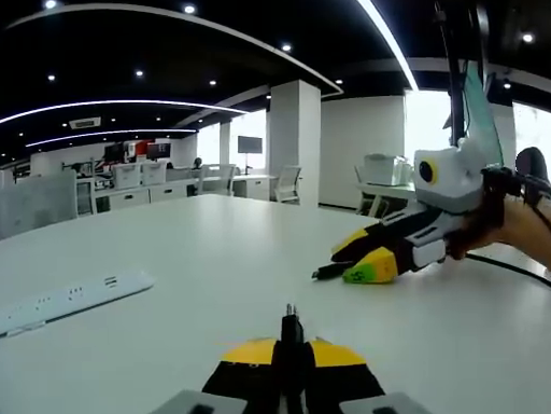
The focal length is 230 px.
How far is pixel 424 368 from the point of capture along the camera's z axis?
83mm

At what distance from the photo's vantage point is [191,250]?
27.9cm

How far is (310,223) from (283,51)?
3.332 metres

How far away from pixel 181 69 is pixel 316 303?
4.488m

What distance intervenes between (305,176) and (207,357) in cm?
404.1

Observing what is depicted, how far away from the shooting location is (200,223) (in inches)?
16.81

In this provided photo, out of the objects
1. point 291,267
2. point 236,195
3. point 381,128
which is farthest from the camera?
point 381,128

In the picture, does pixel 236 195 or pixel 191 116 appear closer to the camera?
pixel 236 195

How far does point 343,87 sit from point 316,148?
1.655m

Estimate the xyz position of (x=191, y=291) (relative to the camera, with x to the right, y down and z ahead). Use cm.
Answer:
(-7.5, 7.2, 17.9)

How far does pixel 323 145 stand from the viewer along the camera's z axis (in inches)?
201.34

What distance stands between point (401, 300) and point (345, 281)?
0.056m

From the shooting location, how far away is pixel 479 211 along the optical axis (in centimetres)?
16.6

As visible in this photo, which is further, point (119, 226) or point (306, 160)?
point (306, 160)

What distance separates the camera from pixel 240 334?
0.127 meters

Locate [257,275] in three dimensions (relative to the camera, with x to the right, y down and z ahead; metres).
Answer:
(-0.018, 0.066, 0.214)

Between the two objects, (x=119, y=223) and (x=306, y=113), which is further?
(x=306, y=113)

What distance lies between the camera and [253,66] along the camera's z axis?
139.56 inches

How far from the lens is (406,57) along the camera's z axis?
251.4 cm

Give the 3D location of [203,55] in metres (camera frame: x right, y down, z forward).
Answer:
(-1.194, -2.503, 2.997)

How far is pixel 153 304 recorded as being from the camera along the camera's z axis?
15.4 cm

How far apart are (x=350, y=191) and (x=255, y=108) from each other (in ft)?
11.161

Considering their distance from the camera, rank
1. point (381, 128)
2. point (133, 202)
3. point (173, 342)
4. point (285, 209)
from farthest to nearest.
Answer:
point (381, 128) → point (133, 202) → point (285, 209) → point (173, 342)
